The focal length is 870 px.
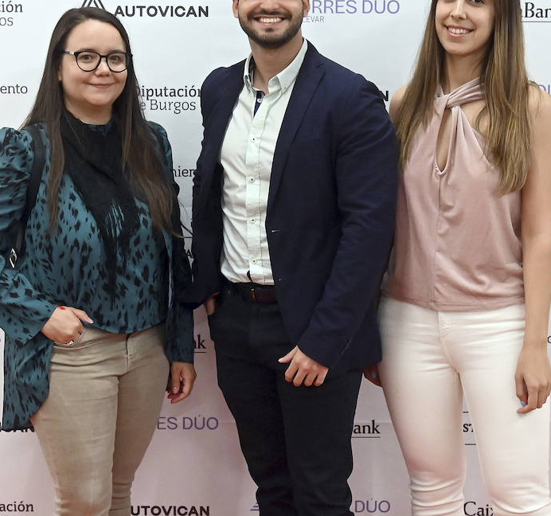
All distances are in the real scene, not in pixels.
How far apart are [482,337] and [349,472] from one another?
1.52 ft

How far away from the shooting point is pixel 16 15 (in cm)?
247

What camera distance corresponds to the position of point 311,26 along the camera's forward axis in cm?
251

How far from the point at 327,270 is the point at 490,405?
0.49 metres

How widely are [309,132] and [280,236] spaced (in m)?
0.25

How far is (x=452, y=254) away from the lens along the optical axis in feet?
6.65

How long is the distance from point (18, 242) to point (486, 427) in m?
1.19

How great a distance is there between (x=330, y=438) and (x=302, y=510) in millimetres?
201

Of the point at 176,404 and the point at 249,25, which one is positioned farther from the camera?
the point at 176,404

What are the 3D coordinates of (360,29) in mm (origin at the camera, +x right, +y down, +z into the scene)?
(242, -655, 2521)

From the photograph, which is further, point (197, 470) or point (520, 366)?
point (197, 470)

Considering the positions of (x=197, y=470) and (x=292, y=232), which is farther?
(x=197, y=470)

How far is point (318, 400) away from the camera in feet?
6.74

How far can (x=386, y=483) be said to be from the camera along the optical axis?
2660 mm

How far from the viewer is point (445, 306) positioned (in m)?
2.04

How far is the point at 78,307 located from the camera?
6.68ft

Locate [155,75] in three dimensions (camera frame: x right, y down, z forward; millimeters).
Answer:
(-350, -532, 2523)

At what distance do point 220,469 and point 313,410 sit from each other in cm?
70

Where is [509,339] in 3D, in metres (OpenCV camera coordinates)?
(0.54, 0.19, 2.05)

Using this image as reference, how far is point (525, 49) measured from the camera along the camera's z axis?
7.30 ft

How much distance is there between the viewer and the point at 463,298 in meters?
2.03
